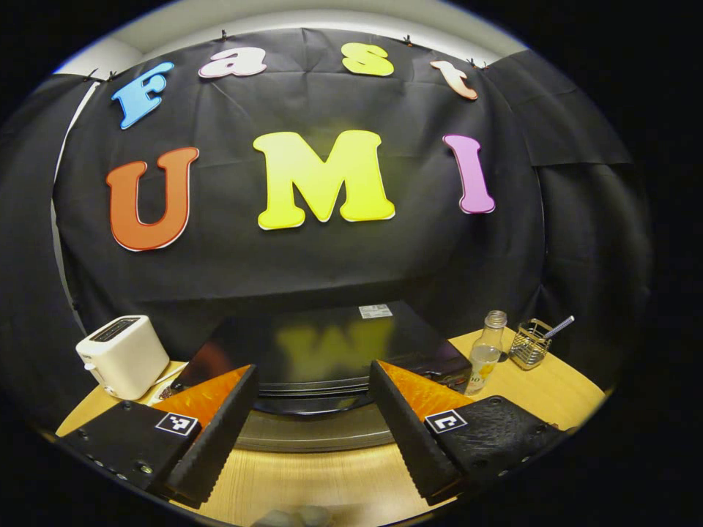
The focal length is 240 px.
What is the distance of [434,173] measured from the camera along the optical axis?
0.579 m

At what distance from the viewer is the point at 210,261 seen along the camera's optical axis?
465 millimetres

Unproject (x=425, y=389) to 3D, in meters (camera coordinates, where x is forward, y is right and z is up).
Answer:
(0.101, 0.041, -0.072)

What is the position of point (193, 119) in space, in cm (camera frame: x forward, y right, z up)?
(40.4, -39.8, 45.2)

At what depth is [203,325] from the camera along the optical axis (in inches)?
18.42

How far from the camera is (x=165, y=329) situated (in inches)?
17.21

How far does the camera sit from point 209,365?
192 millimetres

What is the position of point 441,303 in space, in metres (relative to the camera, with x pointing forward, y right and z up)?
(0.621, 0.257, -0.124)

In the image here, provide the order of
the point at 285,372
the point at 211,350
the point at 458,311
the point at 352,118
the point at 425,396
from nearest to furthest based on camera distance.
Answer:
the point at 425,396 → the point at 285,372 → the point at 211,350 → the point at 352,118 → the point at 458,311

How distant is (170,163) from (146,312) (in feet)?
1.479

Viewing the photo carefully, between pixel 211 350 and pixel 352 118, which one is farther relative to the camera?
pixel 352 118

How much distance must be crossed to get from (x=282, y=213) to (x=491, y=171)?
25.65 inches

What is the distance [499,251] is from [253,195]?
2.331 feet

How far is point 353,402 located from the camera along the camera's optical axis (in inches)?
6.31

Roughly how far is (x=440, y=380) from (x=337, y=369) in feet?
0.328

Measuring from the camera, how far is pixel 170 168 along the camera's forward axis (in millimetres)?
409

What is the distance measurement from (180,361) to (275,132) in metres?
0.735

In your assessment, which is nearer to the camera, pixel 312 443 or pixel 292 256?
pixel 312 443

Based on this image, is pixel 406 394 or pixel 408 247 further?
pixel 408 247

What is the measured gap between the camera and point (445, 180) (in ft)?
1.911

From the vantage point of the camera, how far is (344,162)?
0.531 metres

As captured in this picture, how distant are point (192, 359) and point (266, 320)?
133 mm

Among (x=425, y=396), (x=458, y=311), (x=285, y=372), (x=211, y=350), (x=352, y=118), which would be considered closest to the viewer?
(x=425, y=396)
